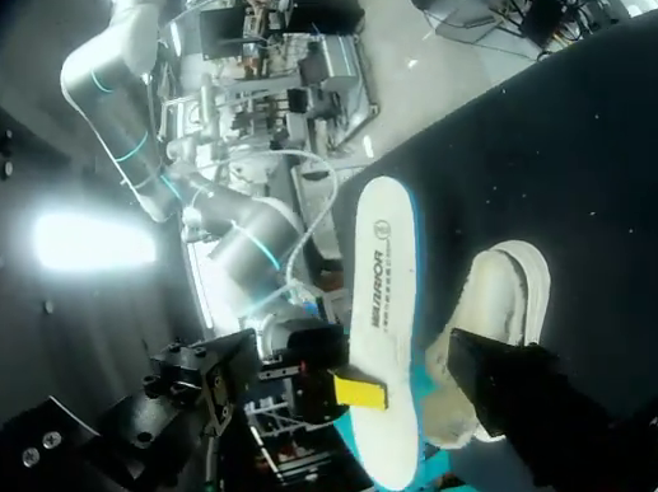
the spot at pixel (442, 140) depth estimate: 289 millimeters
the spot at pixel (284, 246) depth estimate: 394 millimeters
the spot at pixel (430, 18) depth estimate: 628 millimeters
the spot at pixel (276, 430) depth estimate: 3790 millimeters
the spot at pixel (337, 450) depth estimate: 3508 millimeters
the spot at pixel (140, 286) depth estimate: 3753 millimeters
